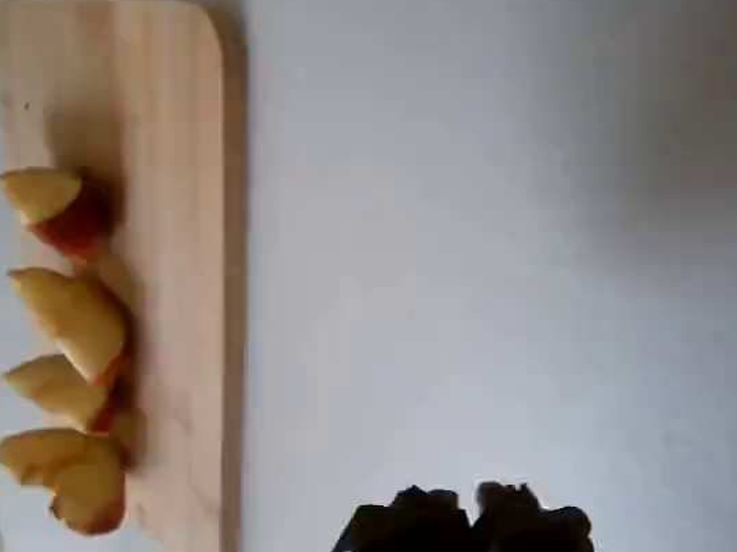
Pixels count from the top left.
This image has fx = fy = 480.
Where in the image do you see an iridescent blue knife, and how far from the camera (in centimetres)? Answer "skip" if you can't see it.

skip

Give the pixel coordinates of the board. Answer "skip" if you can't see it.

(190, 290)

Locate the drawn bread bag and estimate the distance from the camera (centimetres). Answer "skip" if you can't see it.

skip

